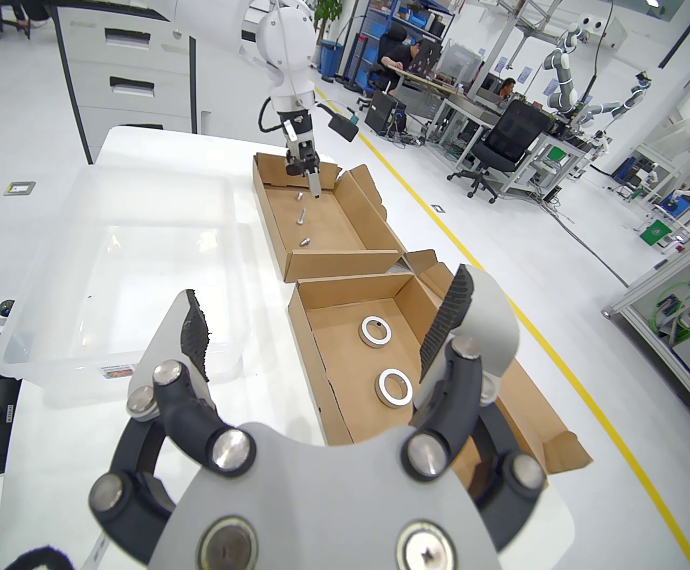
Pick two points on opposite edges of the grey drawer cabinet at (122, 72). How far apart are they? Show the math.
True size ≈ 39.2 cm
Edges: (68, 85), (192, 56)
Size in the image = √((192 − 68)² + (85 − 56)²) = 127 px
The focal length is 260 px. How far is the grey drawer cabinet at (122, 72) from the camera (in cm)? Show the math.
Distance from the camera = focal length × true size ÷ size in the image = 260 × 39.2 ÷ 127 = 80.3 cm
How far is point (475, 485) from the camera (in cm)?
6.6
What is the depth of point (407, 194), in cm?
252.3
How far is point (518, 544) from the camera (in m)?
0.274
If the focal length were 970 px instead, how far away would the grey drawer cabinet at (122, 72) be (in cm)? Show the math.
Distance from the camera = focal length × true size ÷ size in the image = 970 × 39.2 ÷ 127 = 299.4 cm
